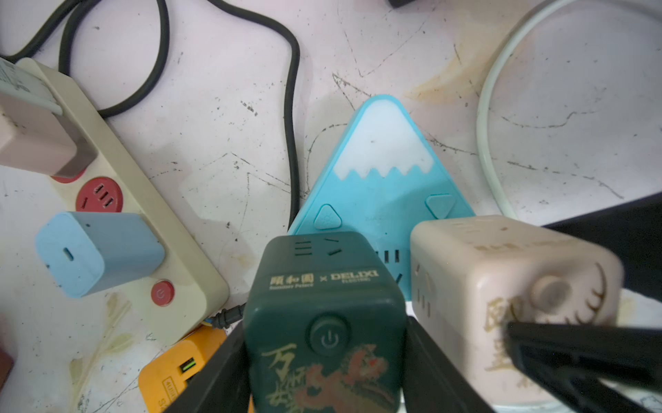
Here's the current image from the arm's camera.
Which is the more distant of the spot at pixel (265,271) and the spot at pixel (220,189)? Answer: the spot at pixel (220,189)
What distance separates the spot at pixel (231,243) from the camera (cm)? Answer: approx. 19.2 cm
Pick the farther one: the spot at pixel (516,191) or the spot at pixel (552,365). Answer: the spot at pixel (516,191)
What's the z-distance of the spot at pixel (262,205) from the camera (cm)? Answer: approx. 19.3 cm
the depth at the spot at pixel (553,252) (cm)? Answer: approx. 8.1 cm
